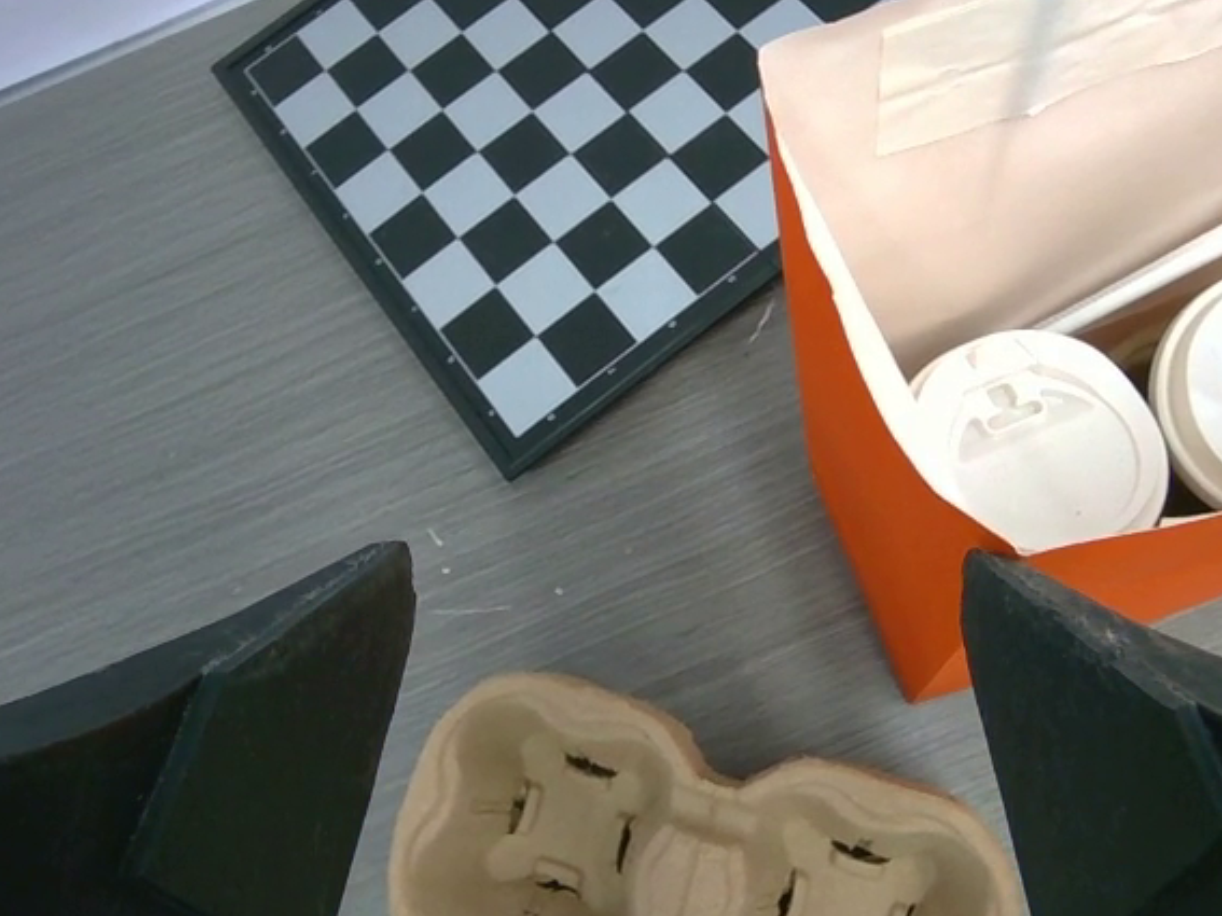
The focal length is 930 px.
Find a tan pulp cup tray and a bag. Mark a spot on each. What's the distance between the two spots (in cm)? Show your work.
Tan pulp cup tray: pixel (589, 854), depth ≈ 36.0 cm
Bag: pixel (1026, 126), depth ≈ 22.6 cm
Offset in the image plane ≈ 26.5 cm
Depth offset = 36.0 − 22.6 = 13.4 cm
Distance = √(offset in the image plane² + depth offset²) = √(26.5² + 13.4²) = 29.7 cm
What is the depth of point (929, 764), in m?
0.38
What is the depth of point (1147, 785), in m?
0.09
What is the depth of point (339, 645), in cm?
12.0
